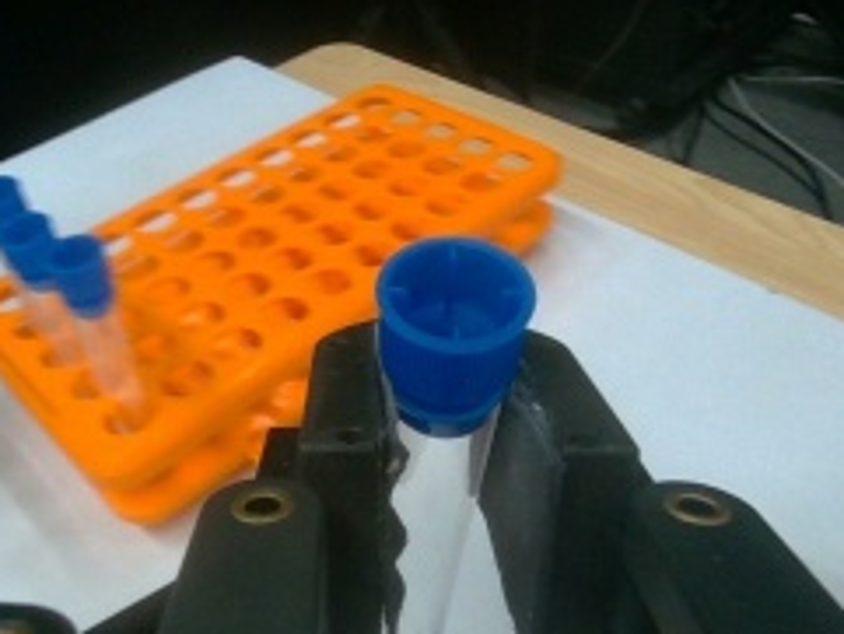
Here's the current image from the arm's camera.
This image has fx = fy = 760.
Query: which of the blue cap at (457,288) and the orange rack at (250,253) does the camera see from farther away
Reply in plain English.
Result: Depth comparison of the blue cap at (457,288) and the orange rack at (250,253): the farther is the orange rack.
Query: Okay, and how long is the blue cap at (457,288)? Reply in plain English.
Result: The maximum extent of the blue cap at (457,288) is roughly 1.9 cm.
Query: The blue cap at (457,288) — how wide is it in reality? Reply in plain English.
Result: The span of the blue cap at (457,288) from edge to edge is 1.3 cm.
